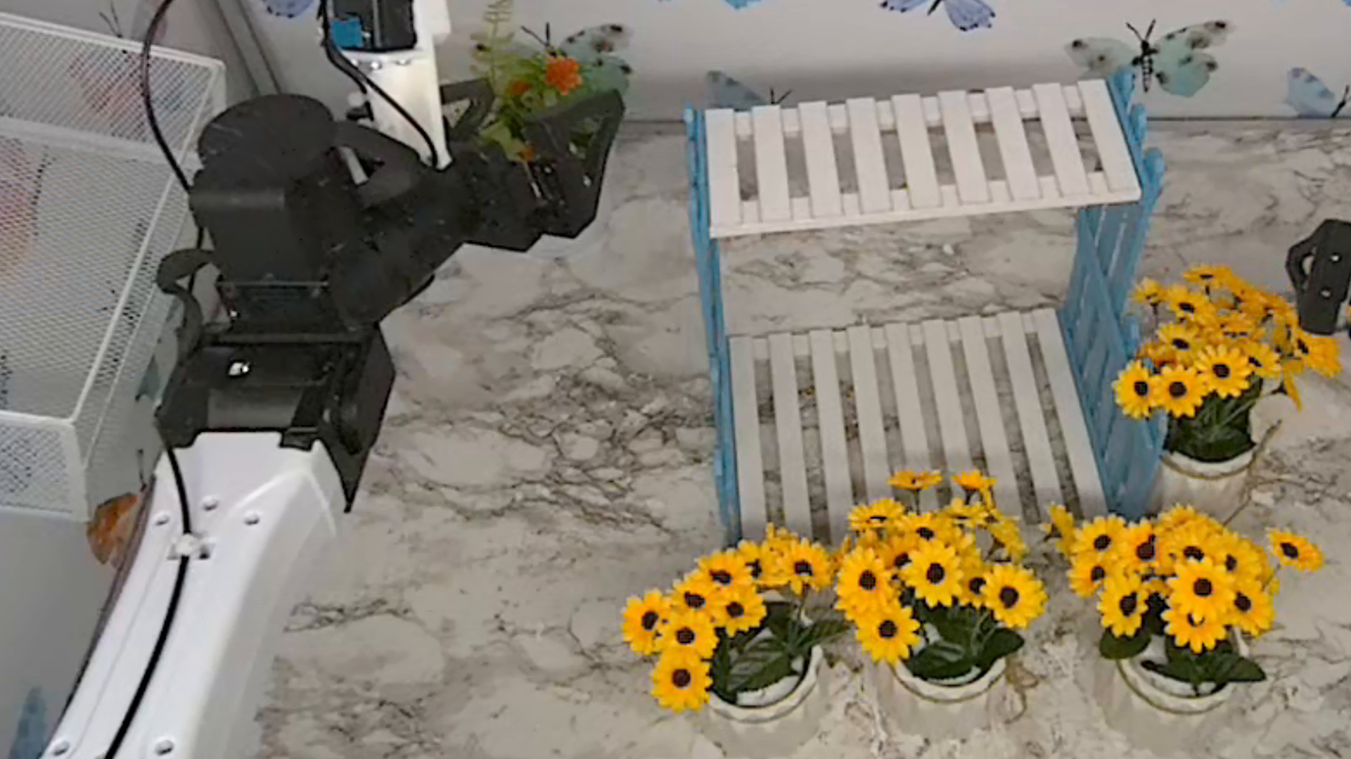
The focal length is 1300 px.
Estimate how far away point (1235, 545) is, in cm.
79.5
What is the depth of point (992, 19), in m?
1.187
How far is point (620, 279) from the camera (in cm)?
112.8
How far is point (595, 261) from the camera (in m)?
1.136
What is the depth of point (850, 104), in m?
0.863
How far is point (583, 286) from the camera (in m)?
1.122
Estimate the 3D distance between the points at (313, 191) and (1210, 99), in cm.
90.7
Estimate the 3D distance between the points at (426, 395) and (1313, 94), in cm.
86.0
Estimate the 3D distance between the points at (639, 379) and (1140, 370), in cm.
41.8
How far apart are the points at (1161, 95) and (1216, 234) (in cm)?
16.9
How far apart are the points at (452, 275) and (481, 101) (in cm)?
39.7
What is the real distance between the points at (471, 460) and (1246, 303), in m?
0.595
